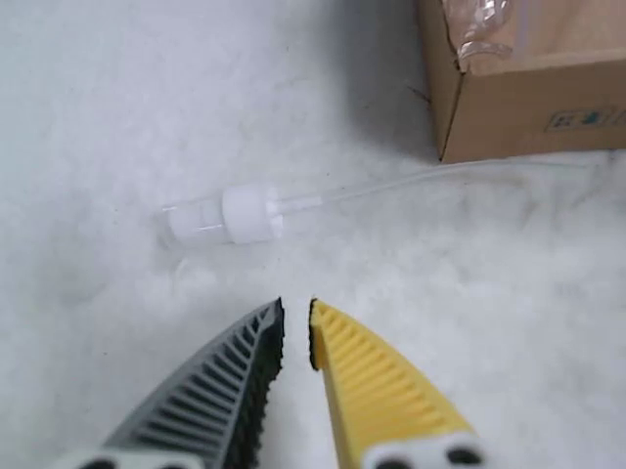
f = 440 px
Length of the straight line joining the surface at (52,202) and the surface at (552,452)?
The straight-line distance between the surface at (52,202) and the surface at (552,452) is 21.0 centimeters.
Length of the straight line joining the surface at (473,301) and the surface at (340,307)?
The straight-line distance between the surface at (473,301) and the surface at (340,307) is 4.7 centimeters.
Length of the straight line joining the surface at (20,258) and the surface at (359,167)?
The straight-line distance between the surface at (20,258) and the surface at (359,167) is 14.4 centimeters.
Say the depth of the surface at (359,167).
The camera sees the surface at (359,167) at a depth of 17.9 centimeters.
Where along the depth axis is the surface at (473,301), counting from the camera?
Relative to the camera, the surface at (473,301) sits at a depth of 15.5 centimeters.
